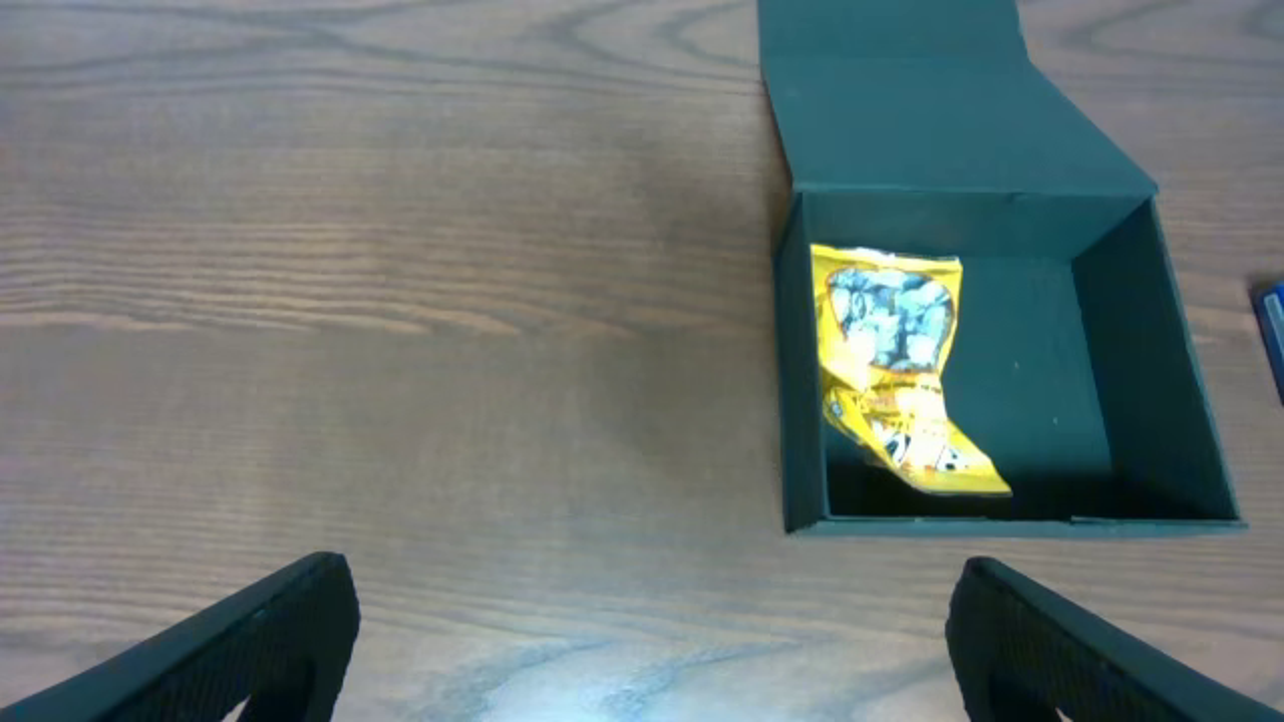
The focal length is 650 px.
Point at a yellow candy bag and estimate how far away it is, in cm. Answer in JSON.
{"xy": [885, 293], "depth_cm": 38.4}
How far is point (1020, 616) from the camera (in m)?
0.08
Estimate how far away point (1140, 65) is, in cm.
47.9
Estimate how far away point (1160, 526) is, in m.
0.30
